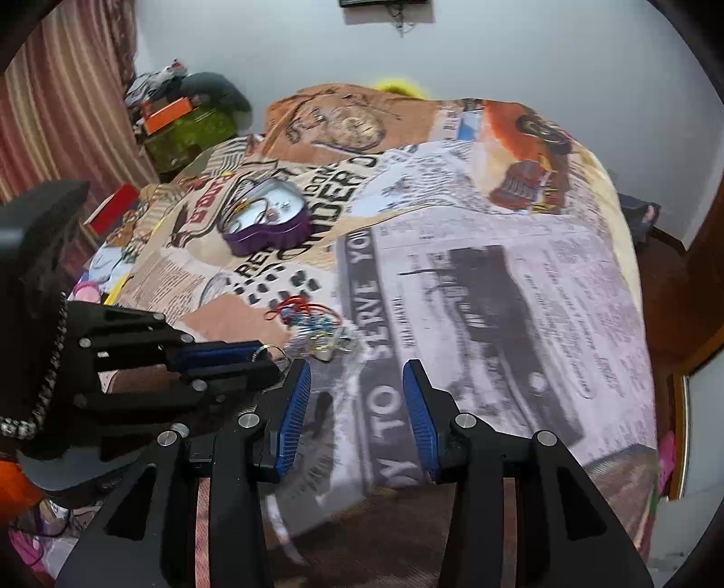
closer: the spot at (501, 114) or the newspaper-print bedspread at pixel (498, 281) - The newspaper-print bedspread at pixel (498, 281)
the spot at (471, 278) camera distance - 199 millimeters
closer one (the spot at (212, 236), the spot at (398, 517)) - The spot at (398, 517)
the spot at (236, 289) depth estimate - 204 millimeters
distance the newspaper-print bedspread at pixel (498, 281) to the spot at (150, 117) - 1697 millimeters
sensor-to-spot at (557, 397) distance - 133 millimeters
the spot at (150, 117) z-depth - 944 millimeters
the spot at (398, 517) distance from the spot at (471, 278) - 170 millimeters
